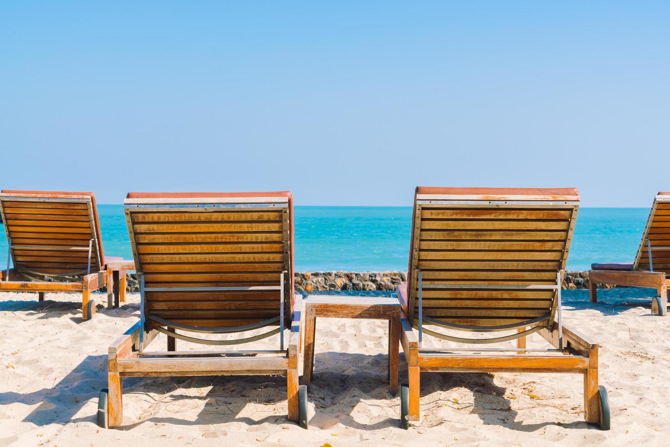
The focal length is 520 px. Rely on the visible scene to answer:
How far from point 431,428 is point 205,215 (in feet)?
6.69

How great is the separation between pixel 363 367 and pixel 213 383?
1.37 m

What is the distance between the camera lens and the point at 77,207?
638cm

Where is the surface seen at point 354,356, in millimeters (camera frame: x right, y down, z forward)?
(198, 1330, 5172)

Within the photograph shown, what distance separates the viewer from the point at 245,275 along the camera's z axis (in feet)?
12.4

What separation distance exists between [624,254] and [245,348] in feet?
103

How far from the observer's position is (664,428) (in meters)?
3.28

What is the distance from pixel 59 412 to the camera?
11.6 feet

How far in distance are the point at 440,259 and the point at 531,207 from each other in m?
0.71

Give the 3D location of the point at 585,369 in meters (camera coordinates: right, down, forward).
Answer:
(1.62, 0.94, 3.34)

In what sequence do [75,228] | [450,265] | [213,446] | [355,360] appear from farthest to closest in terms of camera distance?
[75,228], [355,360], [450,265], [213,446]

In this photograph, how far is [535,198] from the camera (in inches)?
134

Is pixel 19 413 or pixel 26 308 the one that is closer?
pixel 19 413

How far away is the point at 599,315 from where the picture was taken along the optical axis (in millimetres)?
7059

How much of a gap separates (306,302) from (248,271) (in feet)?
2.45

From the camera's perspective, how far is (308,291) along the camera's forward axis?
11000mm

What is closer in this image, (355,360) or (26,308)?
(355,360)

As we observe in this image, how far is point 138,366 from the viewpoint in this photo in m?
3.28

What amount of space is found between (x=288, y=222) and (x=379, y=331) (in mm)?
3062

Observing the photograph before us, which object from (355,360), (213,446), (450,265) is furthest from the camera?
(355,360)

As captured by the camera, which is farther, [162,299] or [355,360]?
[355,360]

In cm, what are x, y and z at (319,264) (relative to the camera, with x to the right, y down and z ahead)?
(-72, 194, 2427)

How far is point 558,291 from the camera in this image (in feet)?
12.0
